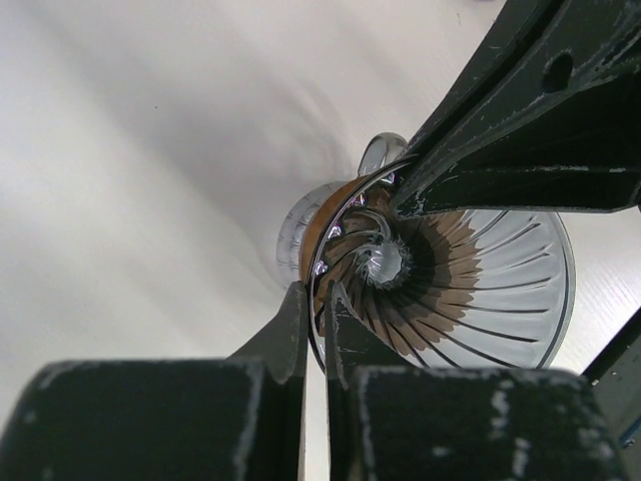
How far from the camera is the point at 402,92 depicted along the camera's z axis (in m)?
0.32

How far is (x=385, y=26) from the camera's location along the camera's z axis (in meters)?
0.31

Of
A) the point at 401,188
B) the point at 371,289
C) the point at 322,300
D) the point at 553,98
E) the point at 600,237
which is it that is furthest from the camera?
the point at 600,237

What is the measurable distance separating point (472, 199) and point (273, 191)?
0.18 m

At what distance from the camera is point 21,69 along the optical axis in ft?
0.87

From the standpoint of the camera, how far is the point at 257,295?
300 mm

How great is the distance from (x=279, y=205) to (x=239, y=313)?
0.09 metres

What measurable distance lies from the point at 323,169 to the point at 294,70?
79 millimetres

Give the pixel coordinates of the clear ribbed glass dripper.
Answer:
[481, 291]

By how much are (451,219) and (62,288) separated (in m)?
0.26

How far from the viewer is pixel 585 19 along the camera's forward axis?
0.283 ft

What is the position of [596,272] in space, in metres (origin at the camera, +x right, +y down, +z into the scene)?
(0.250, 0.026, 0.355)

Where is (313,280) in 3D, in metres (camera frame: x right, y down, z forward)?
(-0.004, 0.013, 0.144)

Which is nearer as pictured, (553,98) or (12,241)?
(553,98)

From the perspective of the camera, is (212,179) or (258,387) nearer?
(258,387)

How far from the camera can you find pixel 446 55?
325 mm

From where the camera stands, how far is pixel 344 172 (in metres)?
0.31

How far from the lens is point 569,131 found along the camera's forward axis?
0.390 ft
